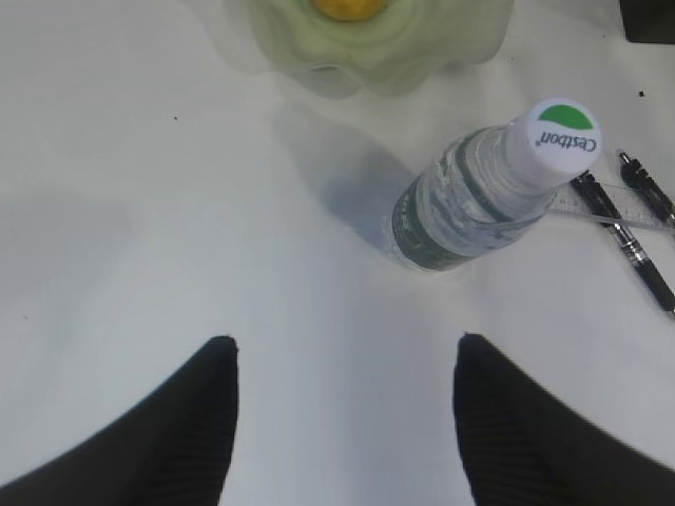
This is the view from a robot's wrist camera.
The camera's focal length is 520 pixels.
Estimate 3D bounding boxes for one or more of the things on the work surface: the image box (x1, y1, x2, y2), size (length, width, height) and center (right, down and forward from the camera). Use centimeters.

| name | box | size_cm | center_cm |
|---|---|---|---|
| clear plastic water bottle | [391, 98, 602, 271] | [4.8, 4.6, 17.7] | [6.2, -2.1, 27.8] |

